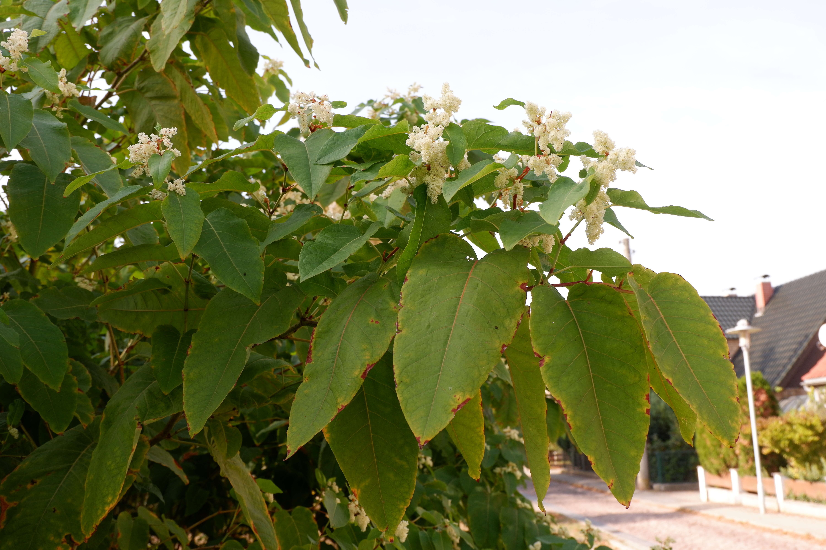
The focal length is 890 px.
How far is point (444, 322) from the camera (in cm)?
89.5
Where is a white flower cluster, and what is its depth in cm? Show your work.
Pixel: (433, 143)
Edge pixels: (430, 201), (443, 84)
Span in pixels = √((443 - 430)² + (201 - 84)²) = 118 px
Physical span ≈ 12.3 cm
Depth = focal length × physical span / span in pixels = 890 × 12.3 / 118 = 92.8 cm
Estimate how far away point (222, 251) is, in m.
0.95
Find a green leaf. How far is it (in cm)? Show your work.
Pixel: (595, 376)
Edge pixels: (570, 287), (628, 505)
Span in pixels = √((628 - 570)² + (505 - 287)²) = 226 px
Physical span ≈ 22.7 cm
Depth = focal length × physical span / span in pixels = 890 × 22.7 / 226 = 89.4 cm
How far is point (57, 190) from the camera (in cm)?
101.3
